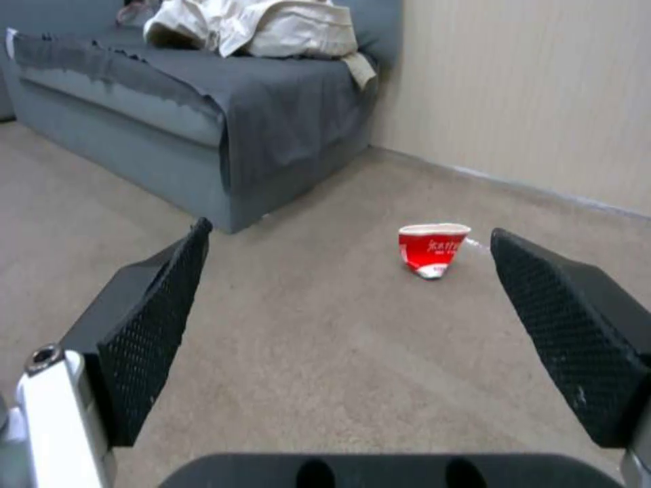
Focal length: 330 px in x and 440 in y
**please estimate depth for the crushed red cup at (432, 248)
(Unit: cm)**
~72.0 cm.

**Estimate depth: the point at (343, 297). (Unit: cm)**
~67.5 cm.

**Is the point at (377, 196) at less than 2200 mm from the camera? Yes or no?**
Yes.

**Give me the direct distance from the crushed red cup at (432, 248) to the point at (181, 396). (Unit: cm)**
~52.6 cm.

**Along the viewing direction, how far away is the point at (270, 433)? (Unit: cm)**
~45.5 cm.

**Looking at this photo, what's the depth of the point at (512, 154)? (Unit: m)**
~1.109 m.

